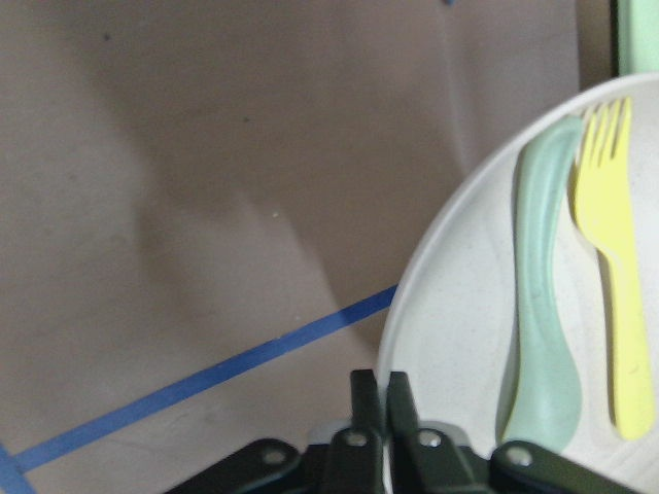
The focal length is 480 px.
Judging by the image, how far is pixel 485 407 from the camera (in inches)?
7.68

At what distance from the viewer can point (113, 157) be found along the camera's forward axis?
20.1 centimetres

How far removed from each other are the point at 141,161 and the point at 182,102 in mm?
31

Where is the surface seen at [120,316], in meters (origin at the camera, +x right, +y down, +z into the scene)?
(-0.100, 0.033, 0.222)

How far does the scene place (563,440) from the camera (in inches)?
8.23

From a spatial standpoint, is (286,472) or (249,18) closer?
(286,472)

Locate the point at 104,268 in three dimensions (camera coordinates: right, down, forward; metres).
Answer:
(-0.104, 0.010, 0.213)

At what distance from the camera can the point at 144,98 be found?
198mm

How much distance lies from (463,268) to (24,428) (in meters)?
0.212

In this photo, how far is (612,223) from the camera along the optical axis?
190 millimetres

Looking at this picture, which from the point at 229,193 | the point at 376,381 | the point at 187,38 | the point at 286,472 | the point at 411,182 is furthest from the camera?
the point at 411,182

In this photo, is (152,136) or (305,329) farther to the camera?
(305,329)

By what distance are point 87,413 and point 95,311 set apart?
0.176 ft

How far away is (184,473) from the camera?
0.852 feet

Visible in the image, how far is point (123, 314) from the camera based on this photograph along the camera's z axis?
0.222m

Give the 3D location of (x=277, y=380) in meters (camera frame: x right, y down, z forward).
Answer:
(-0.033, 0.073, 0.261)

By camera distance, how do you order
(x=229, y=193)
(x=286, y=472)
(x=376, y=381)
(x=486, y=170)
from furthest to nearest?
(x=229, y=193) > (x=486, y=170) > (x=376, y=381) > (x=286, y=472)

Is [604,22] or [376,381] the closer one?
[376,381]

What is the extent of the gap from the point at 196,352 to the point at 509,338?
14.8 centimetres

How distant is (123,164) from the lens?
0.666 ft

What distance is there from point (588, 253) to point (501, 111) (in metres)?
0.099

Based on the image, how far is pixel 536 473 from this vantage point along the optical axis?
96 mm

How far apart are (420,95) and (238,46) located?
0.091 meters
